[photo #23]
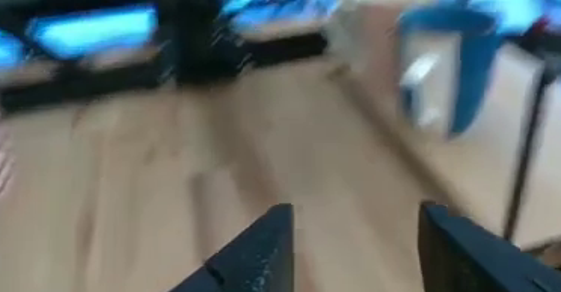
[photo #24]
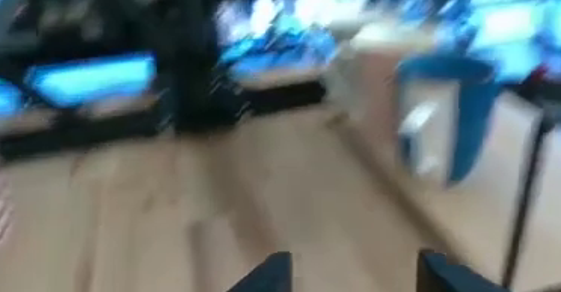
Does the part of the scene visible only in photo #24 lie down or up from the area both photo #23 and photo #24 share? Up.
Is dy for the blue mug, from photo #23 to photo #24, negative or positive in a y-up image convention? Negative.
